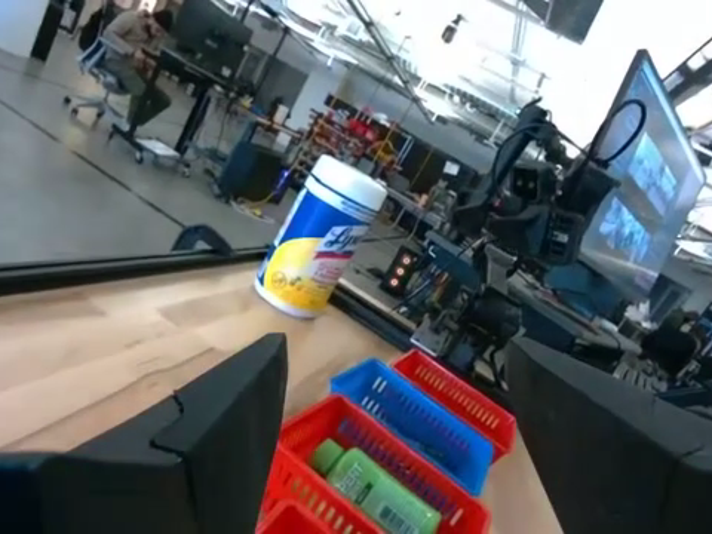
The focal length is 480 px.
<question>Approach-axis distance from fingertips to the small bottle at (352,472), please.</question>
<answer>~179mm</answer>
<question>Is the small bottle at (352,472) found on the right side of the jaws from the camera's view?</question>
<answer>Nope</answer>
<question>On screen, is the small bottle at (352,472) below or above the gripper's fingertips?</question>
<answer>Below</answer>
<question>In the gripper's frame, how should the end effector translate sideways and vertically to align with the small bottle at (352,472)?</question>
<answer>Left by 12mm; down by 199mm</answer>
